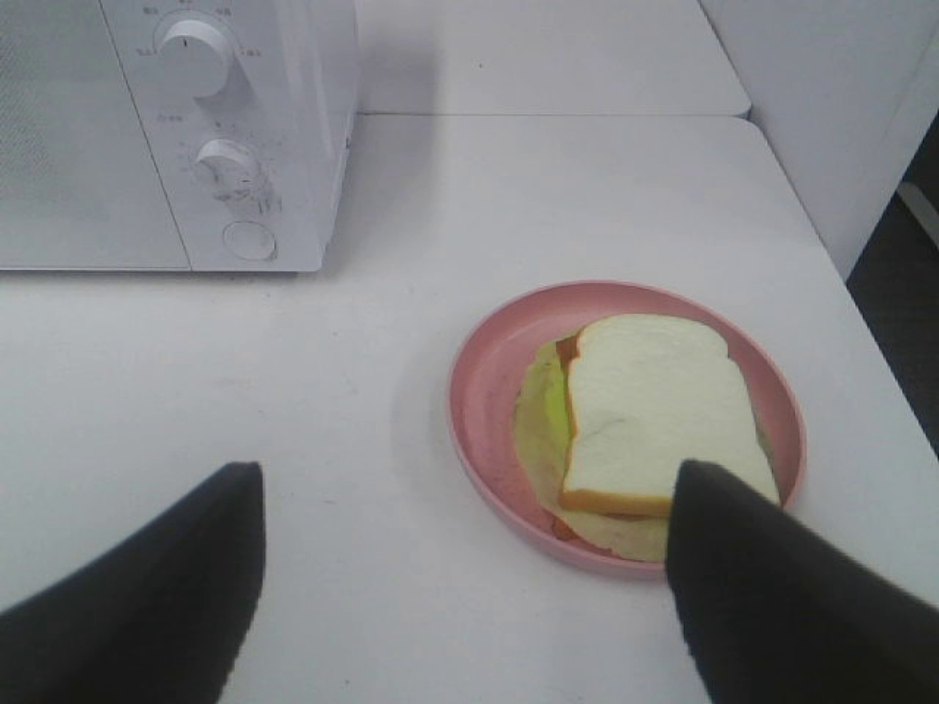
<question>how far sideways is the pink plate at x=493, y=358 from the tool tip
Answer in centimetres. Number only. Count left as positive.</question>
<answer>-2.3</answer>
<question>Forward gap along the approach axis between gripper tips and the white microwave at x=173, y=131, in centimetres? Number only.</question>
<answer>36.0</answer>
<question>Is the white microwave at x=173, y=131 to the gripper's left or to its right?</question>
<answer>left</answer>
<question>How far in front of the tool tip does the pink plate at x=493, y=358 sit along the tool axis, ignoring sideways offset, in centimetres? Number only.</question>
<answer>34.0</answer>
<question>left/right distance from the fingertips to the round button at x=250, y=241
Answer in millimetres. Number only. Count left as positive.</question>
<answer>143</answer>
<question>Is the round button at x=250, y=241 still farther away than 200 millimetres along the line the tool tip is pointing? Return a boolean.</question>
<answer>true</answer>
